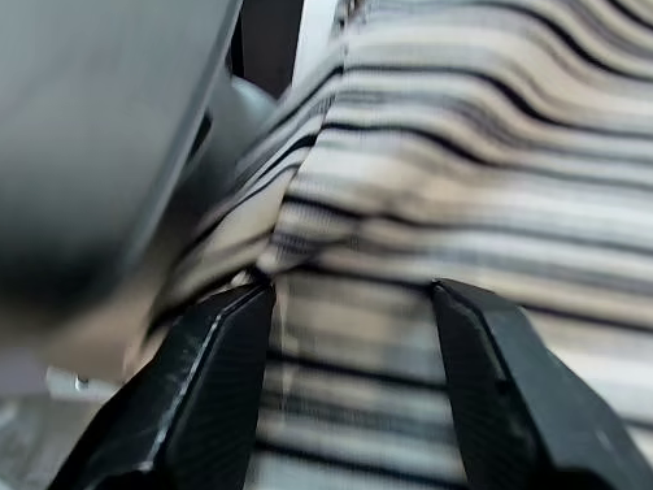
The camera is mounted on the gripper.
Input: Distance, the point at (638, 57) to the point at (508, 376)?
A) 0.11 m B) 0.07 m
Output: A
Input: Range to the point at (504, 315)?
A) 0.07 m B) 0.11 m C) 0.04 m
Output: A
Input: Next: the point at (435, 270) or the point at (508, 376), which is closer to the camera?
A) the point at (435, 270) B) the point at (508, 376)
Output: B
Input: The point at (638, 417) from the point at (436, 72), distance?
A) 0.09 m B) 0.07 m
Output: A
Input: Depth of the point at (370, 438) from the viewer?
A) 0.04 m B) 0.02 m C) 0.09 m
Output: C
